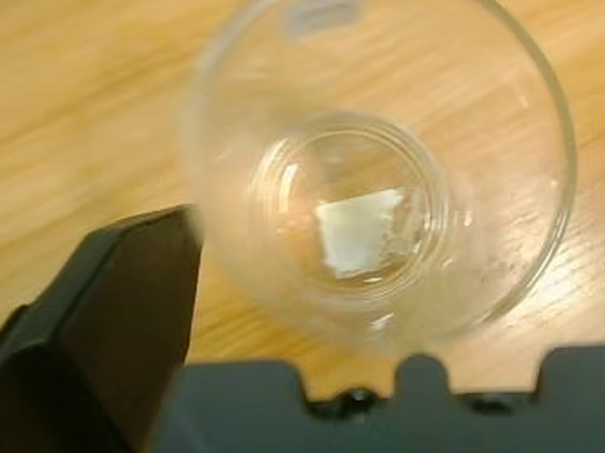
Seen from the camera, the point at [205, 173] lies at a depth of 7 inches.
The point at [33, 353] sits 3 inches from the camera.
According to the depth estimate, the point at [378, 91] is 7 inches from the camera.
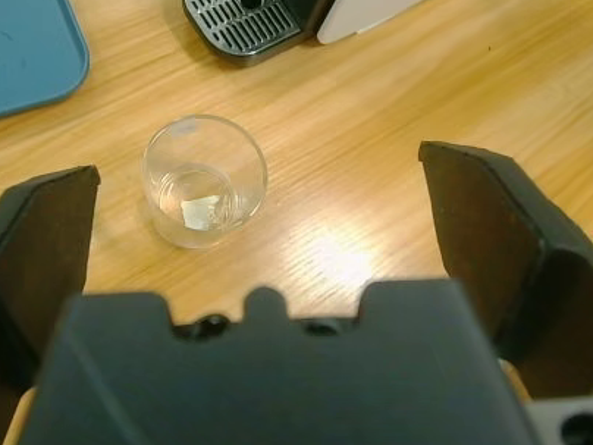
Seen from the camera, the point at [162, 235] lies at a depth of 12 inches.
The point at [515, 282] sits 3 inches from the camera.
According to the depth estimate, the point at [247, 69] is 14 inches from the camera.
